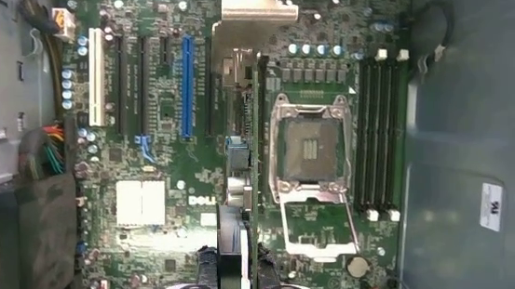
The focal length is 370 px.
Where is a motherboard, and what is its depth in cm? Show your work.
Pixel: (157, 111)
Opposite edges: (78, 141), (402, 134)
Span in the image = sqrt((402 - 78)^2 + (141 - 134)^2) = 324 px
Real span: about 30.2 cm
Depth = focal length * real span / span in the image = 370 * 30.2 / 324 = 34.5 cm
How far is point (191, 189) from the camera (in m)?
0.346
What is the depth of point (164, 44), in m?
0.328
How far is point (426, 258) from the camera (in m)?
0.311
